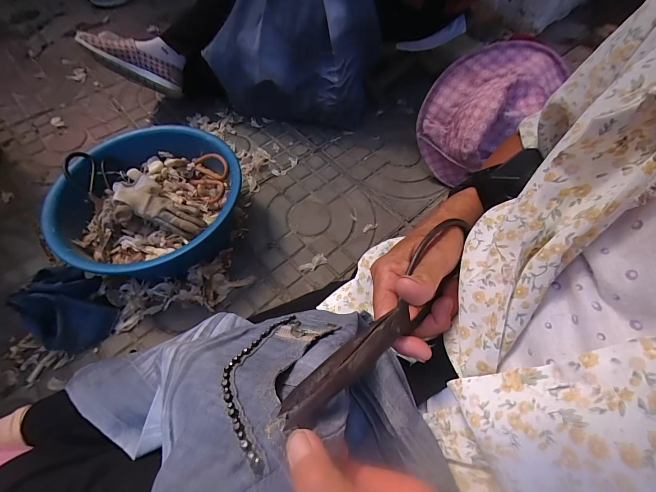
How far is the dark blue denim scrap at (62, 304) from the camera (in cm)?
56.9
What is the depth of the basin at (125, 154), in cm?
63.5
